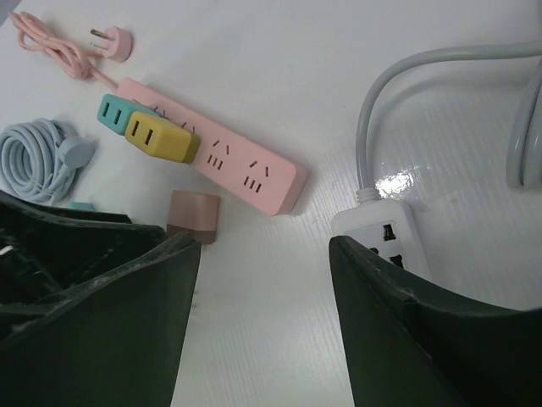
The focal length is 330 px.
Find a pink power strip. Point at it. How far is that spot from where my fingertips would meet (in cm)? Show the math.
Where the fingertips would meet: at (263, 242), depth ≈ 14.9 cm
Pink power strip: at (266, 180), depth ≈ 25.4 cm
Forward = object depth - fingertip depth = 25.4 - 14.9 = 10.5 cm
Right of the fingertips ≈ 0.1 cm
Down from the fingertips ≈ -3.4 cm
Total distance = √(forward² + right² + down²) = √(10.5² + 0.1² + (-3.4)²) = 11.0 cm
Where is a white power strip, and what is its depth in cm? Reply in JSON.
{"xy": [383, 225], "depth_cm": 20.8}
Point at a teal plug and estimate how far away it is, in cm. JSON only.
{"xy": [115, 110], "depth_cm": 27.4}
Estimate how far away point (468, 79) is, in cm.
21.4
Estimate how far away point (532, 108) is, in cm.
17.2
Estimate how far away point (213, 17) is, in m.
0.323
